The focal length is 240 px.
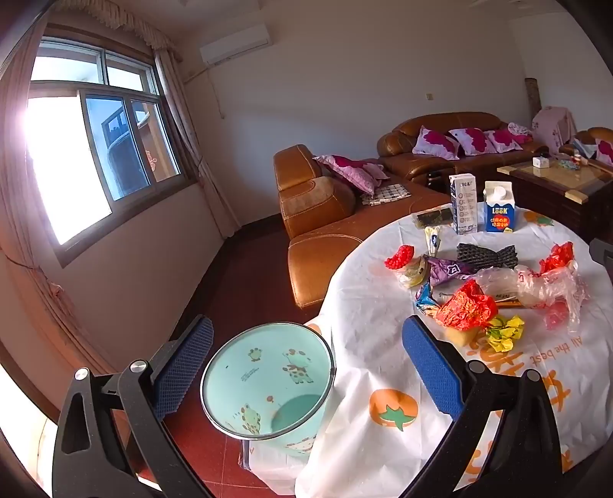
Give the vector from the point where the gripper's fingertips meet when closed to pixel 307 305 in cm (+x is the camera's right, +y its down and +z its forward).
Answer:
(0.4, 18.3, 82.4)

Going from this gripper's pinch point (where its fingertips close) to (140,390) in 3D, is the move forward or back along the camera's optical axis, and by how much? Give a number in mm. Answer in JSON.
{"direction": "back", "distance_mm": 79}

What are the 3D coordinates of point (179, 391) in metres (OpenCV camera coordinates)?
(-0.051, 0.056, 0.073)

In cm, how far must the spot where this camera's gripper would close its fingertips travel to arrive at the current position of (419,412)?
18.4

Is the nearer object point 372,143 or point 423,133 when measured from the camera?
point 423,133

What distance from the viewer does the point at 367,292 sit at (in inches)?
15.34

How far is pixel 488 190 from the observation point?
399 mm

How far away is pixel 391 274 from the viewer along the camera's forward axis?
1.368 ft

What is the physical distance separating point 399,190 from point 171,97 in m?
2.352

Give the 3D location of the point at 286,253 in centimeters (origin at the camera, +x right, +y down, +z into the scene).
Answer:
(-19.1, 0.9, 215.6)

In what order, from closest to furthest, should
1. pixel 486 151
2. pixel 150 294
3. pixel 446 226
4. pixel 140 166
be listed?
pixel 446 226 → pixel 150 294 → pixel 140 166 → pixel 486 151

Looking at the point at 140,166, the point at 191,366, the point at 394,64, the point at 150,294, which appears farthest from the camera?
the point at 394,64

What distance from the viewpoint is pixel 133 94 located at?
4.263 feet

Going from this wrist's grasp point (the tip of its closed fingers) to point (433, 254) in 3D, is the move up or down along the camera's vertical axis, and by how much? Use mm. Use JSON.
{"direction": "up", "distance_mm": 31}

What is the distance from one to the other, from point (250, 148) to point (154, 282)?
1857mm

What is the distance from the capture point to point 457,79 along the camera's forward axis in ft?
6.953

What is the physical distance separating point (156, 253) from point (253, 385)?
4.525 ft

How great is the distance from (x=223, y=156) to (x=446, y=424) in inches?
113.35

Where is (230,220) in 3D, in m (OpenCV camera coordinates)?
(-0.867, -0.355, 2.589)

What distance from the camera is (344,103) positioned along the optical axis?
2337mm

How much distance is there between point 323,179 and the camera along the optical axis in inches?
54.45

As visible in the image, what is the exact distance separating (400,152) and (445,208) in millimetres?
2066

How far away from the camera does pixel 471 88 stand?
215.2 cm

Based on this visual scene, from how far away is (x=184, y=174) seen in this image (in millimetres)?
2147

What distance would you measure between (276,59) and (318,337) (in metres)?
2.927

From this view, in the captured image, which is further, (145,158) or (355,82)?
(355,82)

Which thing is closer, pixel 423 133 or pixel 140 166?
pixel 140 166
